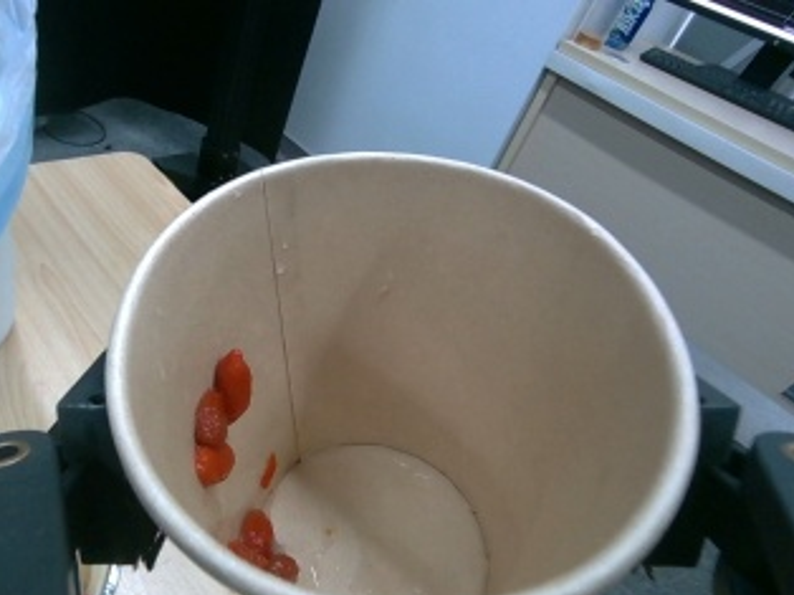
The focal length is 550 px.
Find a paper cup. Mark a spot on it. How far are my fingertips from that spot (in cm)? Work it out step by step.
Where the fingertips would meet: pixel (362, 336), depth: about 11.2 cm
Paper cup: pixel (441, 315), depth: about 12.1 cm
Ahead = object depth - fingertip depth = 12.1 - 11.2 = 0.9 cm
Right of the fingertips: about 1.8 cm
Down from the fingertips: about -0.4 cm
Total distance = sqrt(ahead^2 + right^2 + down^2) = sqrt(0.9^2 + 1.8^2 + (-0.4)^2) = 2.1 cm
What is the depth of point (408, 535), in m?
0.134
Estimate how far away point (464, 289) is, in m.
0.112
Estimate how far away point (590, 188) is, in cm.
128.2
